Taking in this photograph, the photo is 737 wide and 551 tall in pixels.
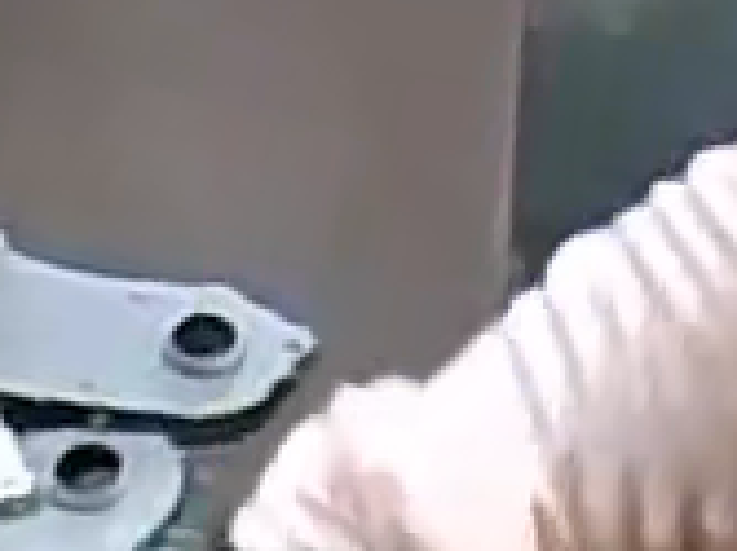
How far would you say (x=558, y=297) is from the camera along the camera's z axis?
40.2cm

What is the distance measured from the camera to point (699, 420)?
0.389 metres

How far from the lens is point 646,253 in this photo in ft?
1.317

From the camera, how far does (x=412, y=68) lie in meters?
1.091

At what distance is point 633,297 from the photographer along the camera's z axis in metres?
0.397

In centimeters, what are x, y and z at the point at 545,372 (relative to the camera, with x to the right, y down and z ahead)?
(2.7, 1.5, 39.3)

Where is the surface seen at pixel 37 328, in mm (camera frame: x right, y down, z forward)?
(-104, 17, 827)

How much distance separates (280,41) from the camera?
1075mm

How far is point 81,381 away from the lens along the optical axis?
81.9cm

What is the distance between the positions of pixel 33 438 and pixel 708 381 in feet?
1.465

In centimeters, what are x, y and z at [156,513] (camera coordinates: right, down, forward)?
(-6.4, 7.2, 78.7)

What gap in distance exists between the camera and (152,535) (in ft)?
2.561

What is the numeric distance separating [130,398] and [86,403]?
0.014 meters

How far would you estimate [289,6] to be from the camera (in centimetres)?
107.3

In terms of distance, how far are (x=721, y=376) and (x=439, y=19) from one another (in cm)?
70.4
